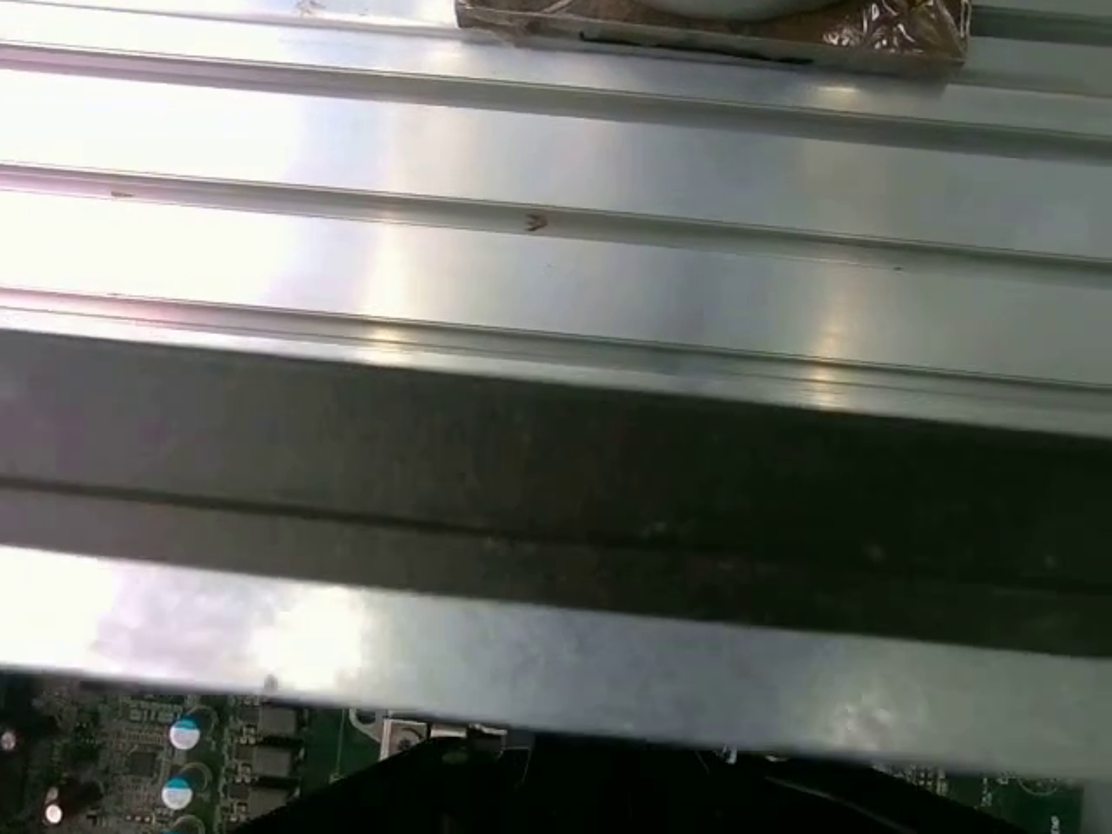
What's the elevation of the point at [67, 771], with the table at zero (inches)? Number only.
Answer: 1.1
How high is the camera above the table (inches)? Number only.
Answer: 8.4
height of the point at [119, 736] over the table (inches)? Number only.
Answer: 1.1
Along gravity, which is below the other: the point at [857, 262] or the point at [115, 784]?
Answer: point at [857, 262]
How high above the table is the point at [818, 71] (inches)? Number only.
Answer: 0.0
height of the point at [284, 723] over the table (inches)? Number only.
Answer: 1.3
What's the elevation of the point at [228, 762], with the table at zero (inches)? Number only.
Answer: 1.1
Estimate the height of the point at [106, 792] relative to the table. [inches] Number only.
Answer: 1.1
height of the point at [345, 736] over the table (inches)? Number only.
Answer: 1.2
